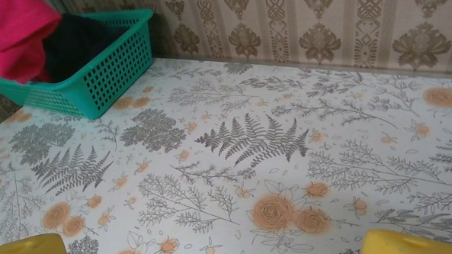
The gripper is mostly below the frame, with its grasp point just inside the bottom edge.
Query: How far must you still advance to be level with the fabric @ 8,21? (Unit: inches) Tell me briefly.
Result: 12.3 inches more.
Query: how do i move the hand so it points straight at the fabric @ 8,21, left/right and up/down
(Unit: inches) Answer in a sentence.
Result: It needs 9.6 inches left and 1.7 inches up.
